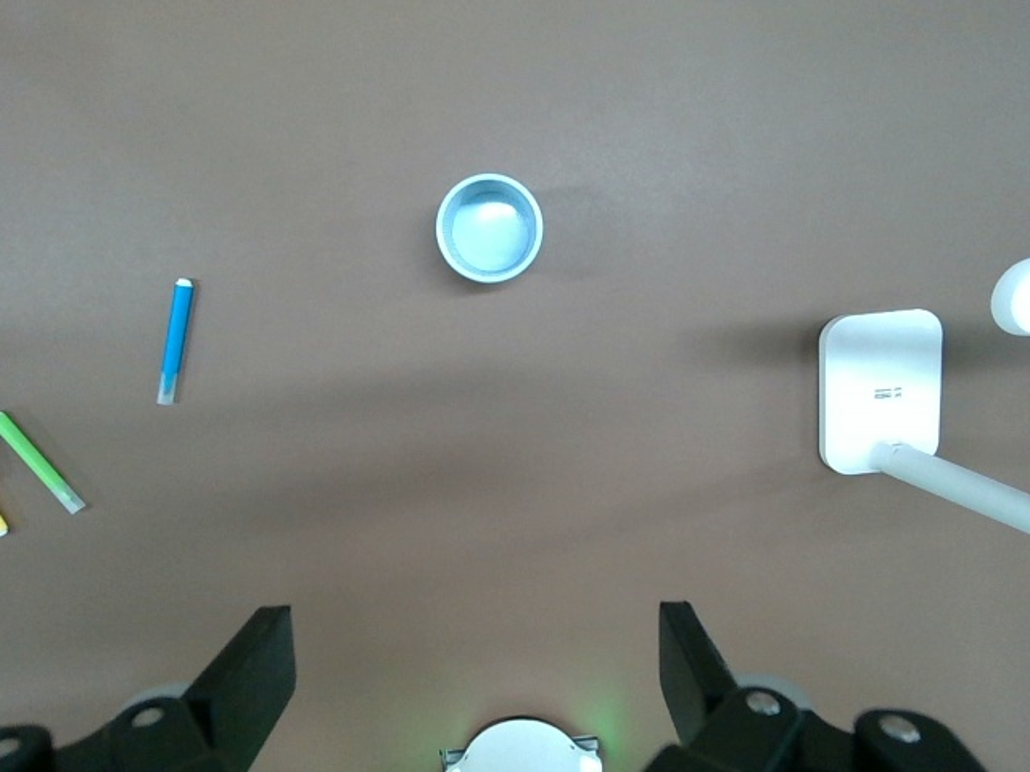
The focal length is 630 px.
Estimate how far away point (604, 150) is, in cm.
60.5
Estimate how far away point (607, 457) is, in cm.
66.5
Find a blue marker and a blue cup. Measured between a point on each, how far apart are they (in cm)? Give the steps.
Blue marker: at (174, 338), depth ≈ 62.9 cm
Blue cup: at (488, 227), depth ≈ 60.7 cm
Gap across the image ≈ 33.7 cm
Depth gap = 62.9 - 60.7 = 2.2 cm
Straight-line distance = sqrt(gap across the image^2 + depth gap^2) = sqrt(33.7^2 + 2.2^2) = 33.8 cm
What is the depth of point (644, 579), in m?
0.69
